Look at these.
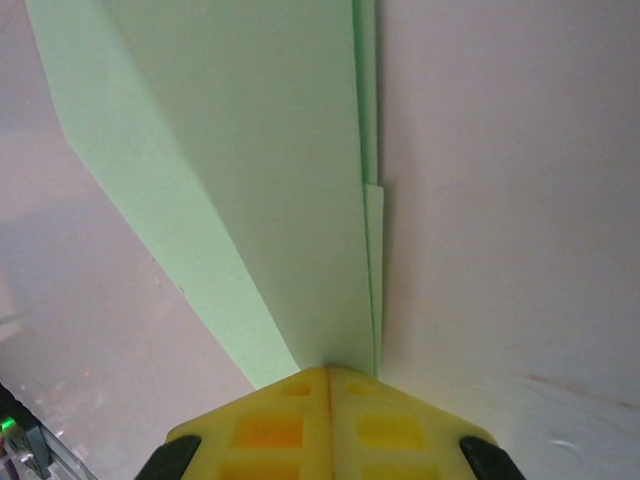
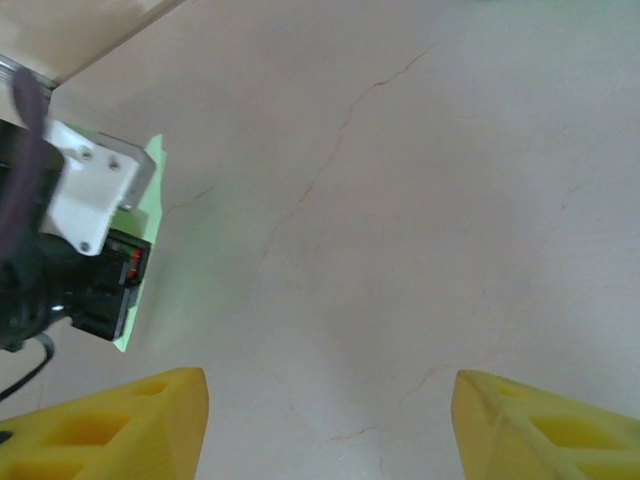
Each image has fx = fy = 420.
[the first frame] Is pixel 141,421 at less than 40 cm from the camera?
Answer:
yes
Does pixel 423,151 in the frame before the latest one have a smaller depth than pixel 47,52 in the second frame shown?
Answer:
yes
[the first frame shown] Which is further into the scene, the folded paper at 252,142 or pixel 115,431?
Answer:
pixel 115,431
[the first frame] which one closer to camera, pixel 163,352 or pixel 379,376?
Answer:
pixel 379,376
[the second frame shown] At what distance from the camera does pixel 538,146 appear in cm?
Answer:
approximately 24.1 cm
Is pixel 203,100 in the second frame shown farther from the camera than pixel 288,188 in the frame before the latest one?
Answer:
yes
